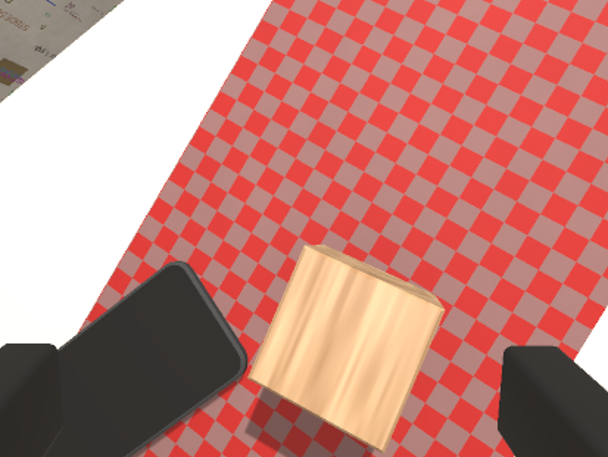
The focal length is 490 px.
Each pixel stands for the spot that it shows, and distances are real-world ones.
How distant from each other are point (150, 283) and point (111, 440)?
0.292ft

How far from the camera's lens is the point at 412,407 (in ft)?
0.853

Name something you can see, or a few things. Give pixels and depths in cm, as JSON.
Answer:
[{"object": "phone", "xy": [136, 379], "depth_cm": 27.9}, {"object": "block", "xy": [348, 344], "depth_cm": 20.5}]

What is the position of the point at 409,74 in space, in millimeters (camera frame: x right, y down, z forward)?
(57, -84, 263)

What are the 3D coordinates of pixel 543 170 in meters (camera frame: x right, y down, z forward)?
(0.119, -0.030, 0.251)

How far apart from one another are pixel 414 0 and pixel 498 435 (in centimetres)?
22.6

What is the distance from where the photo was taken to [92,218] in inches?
11.71

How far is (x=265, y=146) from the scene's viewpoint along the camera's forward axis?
0.277 meters

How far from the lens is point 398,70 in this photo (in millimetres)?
265

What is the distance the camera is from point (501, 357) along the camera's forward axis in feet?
0.829

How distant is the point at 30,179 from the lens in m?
0.307

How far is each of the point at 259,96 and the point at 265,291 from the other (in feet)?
0.364

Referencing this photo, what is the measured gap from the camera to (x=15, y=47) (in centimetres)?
61.6

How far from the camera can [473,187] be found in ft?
0.842
